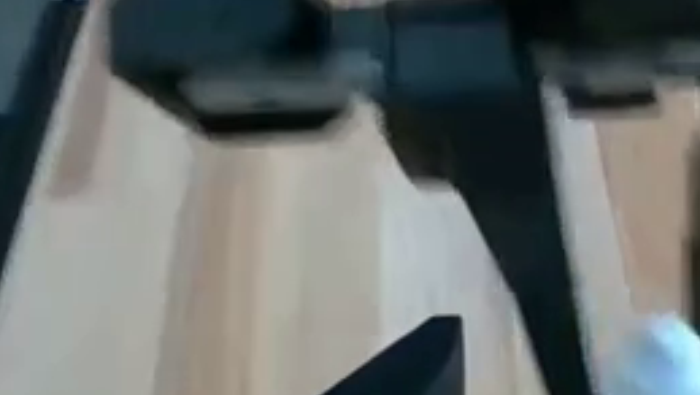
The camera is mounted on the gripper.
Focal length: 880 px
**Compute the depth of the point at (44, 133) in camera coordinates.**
around 40 cm

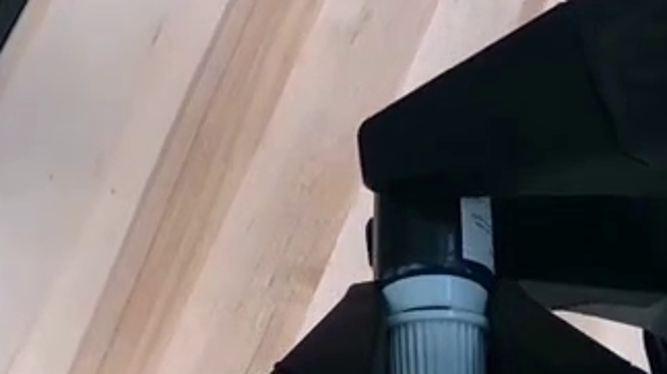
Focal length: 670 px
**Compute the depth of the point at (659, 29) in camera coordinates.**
around 9 cm

